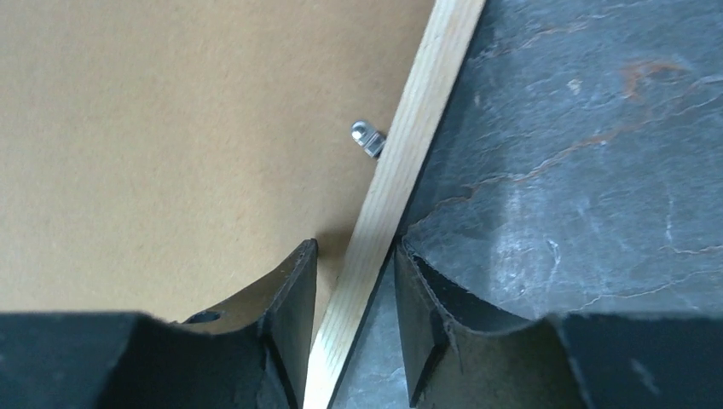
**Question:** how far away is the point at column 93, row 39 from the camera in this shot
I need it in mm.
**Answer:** 184

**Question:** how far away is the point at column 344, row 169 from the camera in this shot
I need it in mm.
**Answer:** 157

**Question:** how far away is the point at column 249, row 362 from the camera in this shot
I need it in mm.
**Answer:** 57

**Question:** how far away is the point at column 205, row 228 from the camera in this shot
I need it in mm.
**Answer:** 180

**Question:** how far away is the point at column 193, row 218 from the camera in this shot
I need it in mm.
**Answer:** 181

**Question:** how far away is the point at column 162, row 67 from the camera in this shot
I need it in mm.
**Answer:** 175

